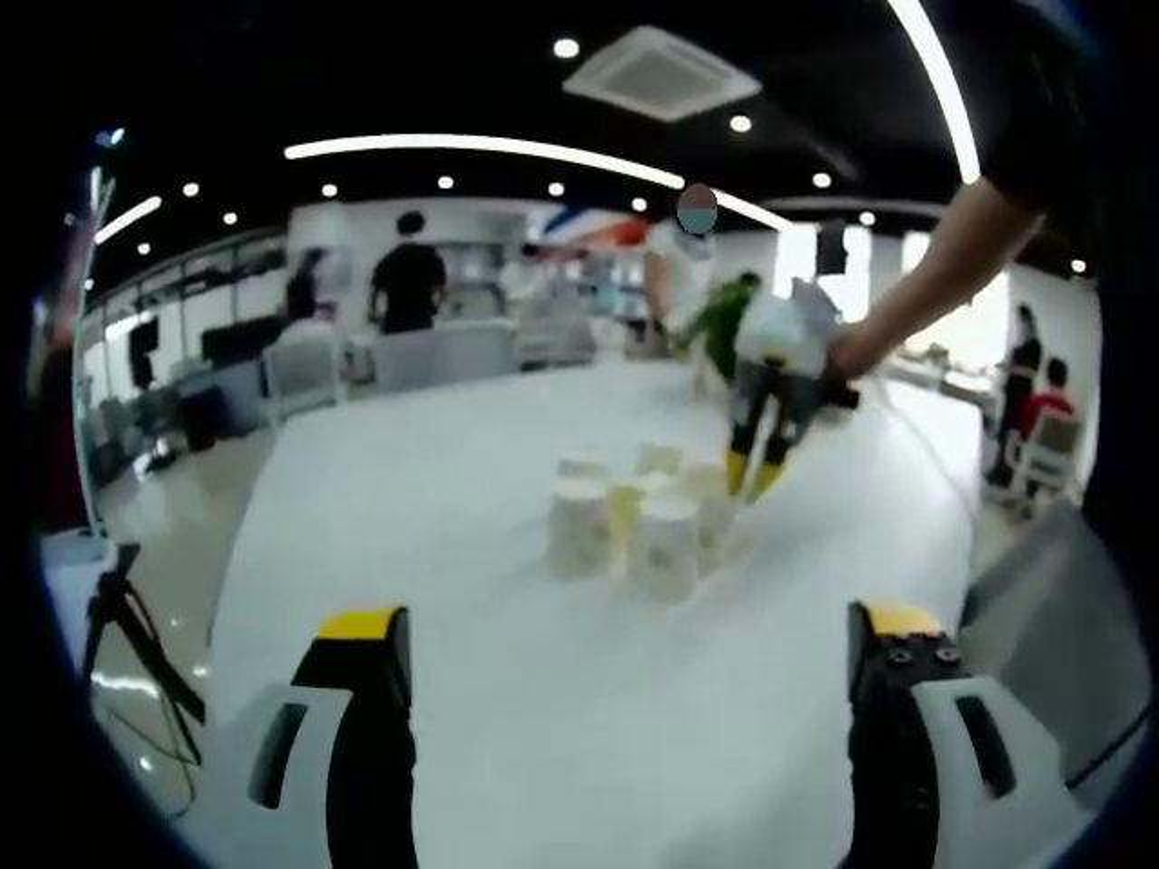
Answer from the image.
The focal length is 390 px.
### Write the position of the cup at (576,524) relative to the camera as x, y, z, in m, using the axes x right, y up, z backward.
(-0.037, -0.070, -0.336)

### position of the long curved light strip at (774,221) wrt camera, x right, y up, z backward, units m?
(2.191, 3.149, -4.467)

